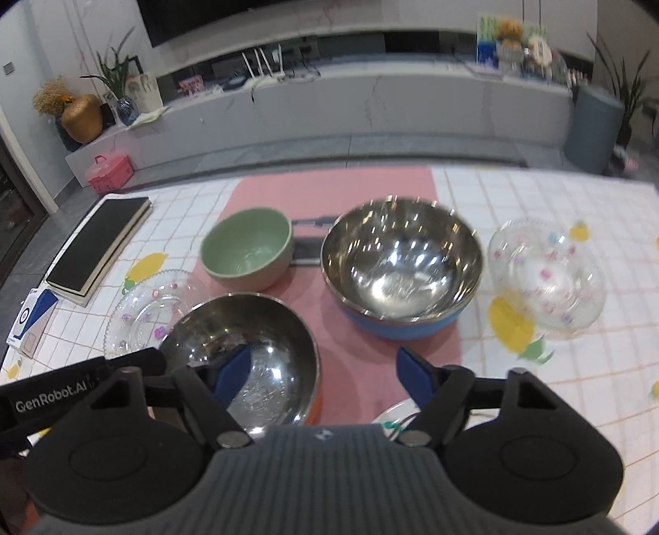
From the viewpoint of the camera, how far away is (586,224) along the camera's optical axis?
0.309 metres

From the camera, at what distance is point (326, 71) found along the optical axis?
1238 mm

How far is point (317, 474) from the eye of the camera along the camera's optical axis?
0.151ft

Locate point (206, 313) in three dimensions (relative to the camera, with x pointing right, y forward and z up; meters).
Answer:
(-0.083, 0.202, -0.025)

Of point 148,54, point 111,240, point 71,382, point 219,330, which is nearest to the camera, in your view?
point 71,382

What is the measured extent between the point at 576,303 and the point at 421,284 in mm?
184

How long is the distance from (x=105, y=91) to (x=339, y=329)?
2300 mm

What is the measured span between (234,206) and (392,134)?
1.174 metres

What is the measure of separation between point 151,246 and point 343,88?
117.5 cm

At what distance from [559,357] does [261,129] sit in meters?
1.541

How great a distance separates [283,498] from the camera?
4.0 centimetres

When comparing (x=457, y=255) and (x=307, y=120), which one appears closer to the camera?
(x=457, y=255)

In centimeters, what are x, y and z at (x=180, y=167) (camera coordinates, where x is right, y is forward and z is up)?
(-81.3, 151.5, 61.4)

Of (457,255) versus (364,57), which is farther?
(364,57)

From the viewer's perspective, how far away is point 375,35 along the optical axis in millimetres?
1192

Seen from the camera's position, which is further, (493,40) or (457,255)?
(493,40)

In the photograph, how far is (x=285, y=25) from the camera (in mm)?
1158

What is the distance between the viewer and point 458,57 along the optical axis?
3.938 ft

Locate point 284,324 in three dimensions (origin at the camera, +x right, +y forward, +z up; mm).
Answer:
(-30, 218, -34)

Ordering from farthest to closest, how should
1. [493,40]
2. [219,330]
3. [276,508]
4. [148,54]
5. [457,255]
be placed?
1. [148,54]
2. [493,40]
3. [457,255]
4. [219,330]
5. [276,508]

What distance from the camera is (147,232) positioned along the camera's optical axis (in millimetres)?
439

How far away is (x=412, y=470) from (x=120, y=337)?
1.231ft

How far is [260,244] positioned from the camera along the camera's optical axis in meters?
0.340
